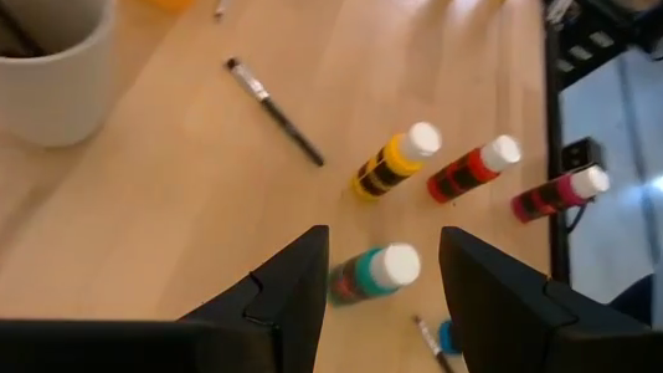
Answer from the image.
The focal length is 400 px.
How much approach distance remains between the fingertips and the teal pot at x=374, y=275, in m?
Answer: 0.127
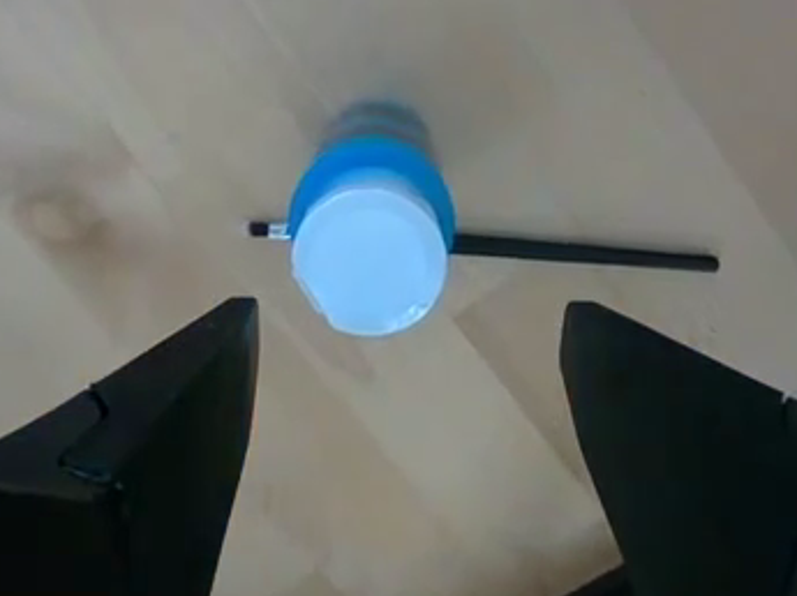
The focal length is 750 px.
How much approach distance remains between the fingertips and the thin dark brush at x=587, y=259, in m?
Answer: 0.111
